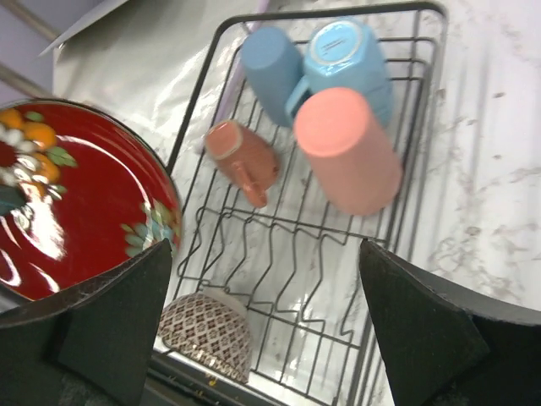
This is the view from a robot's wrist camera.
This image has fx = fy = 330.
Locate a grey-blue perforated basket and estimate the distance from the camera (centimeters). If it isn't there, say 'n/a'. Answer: n/a
The patterned bowl near (207, 334) is how far from the camera? If it isn't there, say 'n/a'. Answer: 29.1 cm.
Locate the salmon tumbler and estimate the distance from the camera (centimeters). If it isn't there, say 'n/a'. Answer: (347, 148), 24.4 cm
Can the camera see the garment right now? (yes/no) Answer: No.
Find the distance between the salmon mug near (241, 156) and the camera. If it isn't there, say 'n/a'. Answer: 34.5 cm.
